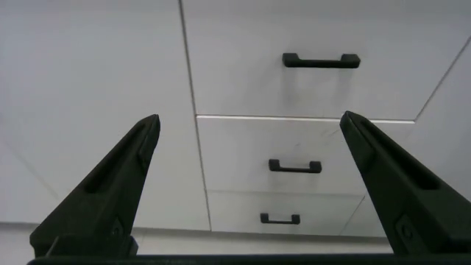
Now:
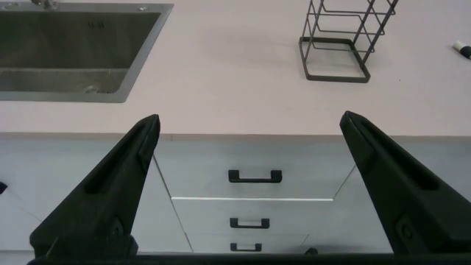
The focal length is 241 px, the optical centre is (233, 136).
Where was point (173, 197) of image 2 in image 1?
[201, 108]
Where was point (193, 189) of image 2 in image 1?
[229, 88]
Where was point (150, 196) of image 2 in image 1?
[171, 107]
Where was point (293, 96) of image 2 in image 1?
out of view
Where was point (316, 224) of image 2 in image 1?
hidden
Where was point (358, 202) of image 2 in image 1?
[438, 124]
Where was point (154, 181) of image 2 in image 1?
[181, 70]
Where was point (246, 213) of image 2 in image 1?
[290, 144]
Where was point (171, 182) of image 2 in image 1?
[203, 73]
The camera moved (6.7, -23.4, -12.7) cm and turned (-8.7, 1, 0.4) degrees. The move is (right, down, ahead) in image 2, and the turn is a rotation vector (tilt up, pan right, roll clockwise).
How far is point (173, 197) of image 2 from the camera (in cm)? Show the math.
In image 1: (201, 108)
Lens distortion: small
With the camera's turn undone = (201, 108) rotated by (8.7, -1, -0.4) degrees = (195, 70)
Shift in y = 70 - 197 = -127 px
Pixels from centre = 70 - 136 = -66 px
Depth = (focal length · move down - pixels from centre · move ahead) / shift = (241 · (-23.4) - (-66) · (-12.7)) / (-127) = (-5639.4 - 838.2) / (-127) = -6477.6 / (-127) = 51.0 cm
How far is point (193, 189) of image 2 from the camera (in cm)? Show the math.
In image 1: (229, 88)
Lens distortion: small
With the camera's turn undone = (229, 88) rotated by (8.7, -1, -0.4) degrees = (224, 48)
Shift in y = 48 - 189 = -141 px
Pixels from centre = 48 - 136 = -88 px
Depth = (focal length · move down - pixels from centre · move ahead) / shift = (241 · (-23.4) - (-88) · (-12.7)) / (-141) = (-5639.4 - 1117.6) / (-141) = -6757 / (-141) = 47.9 cm
